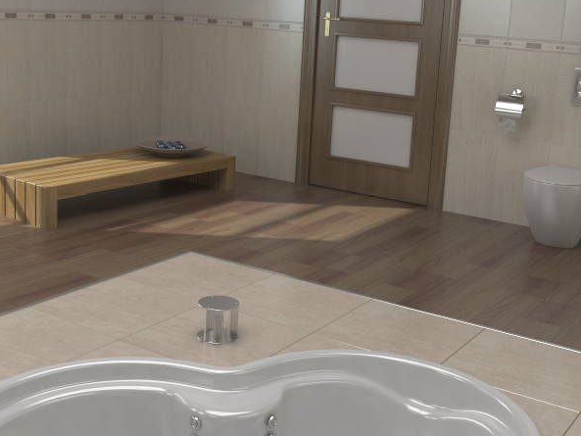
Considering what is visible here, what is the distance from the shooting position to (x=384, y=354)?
3.10 meters

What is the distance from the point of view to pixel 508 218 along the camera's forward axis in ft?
16.7

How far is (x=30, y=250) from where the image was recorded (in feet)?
13.5

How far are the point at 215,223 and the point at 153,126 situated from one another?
6.13 feet

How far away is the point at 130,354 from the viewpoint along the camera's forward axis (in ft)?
9.95

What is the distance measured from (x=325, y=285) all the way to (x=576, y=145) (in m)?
1.86

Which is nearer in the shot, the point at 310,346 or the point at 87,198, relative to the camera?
the point at 310,346

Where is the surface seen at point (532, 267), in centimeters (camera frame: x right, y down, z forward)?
(118, 24, 426)

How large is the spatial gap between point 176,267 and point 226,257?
0.29 metres

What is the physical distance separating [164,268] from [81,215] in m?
1.04

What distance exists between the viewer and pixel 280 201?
17.5 feet

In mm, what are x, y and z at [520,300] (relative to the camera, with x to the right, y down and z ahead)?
(997, 355, 3789)

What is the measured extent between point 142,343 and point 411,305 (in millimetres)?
1160

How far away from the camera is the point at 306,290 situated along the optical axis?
3.77 m

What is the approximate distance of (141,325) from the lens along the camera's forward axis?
329 cm

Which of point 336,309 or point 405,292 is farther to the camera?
point 405,292

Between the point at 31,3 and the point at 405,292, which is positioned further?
the point at 31,3

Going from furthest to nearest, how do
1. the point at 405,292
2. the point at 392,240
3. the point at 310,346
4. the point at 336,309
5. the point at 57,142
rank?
the point at 57,142
the point at 392,240
the point at 405,292
the point at 336,309
the point at 310,346

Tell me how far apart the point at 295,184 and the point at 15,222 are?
6.41 feet

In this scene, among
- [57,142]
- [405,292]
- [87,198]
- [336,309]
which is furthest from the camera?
[57,142]

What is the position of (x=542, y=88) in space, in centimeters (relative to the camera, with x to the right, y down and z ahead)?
(141, -73, 484)

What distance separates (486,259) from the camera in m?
4.36

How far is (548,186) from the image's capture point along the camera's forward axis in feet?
14.5
